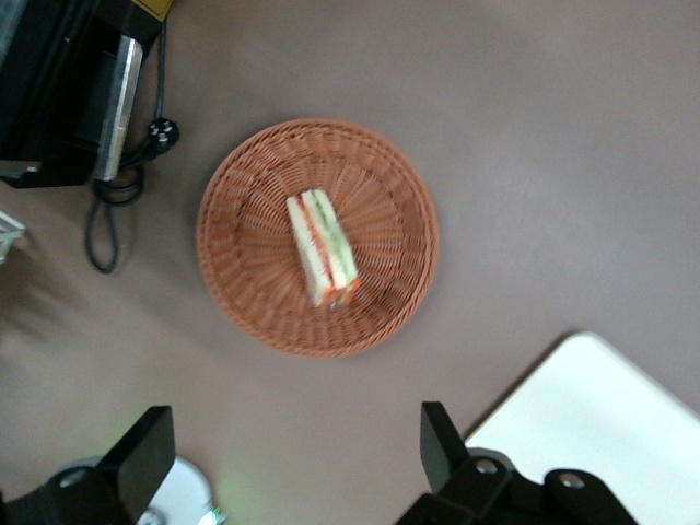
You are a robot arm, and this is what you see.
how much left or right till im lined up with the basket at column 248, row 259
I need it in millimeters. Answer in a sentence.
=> In the left-right direction, the basket at column 248, row 259 is displaced from the claw by 124 mm to the left.
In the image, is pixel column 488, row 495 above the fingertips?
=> No.
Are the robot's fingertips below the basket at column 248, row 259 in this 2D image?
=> Yes.
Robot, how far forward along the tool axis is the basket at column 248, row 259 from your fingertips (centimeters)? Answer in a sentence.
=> Moving straight along its axis, the tool tip reaches the level of the basket at column 248, row 259 after 40.7 cm.
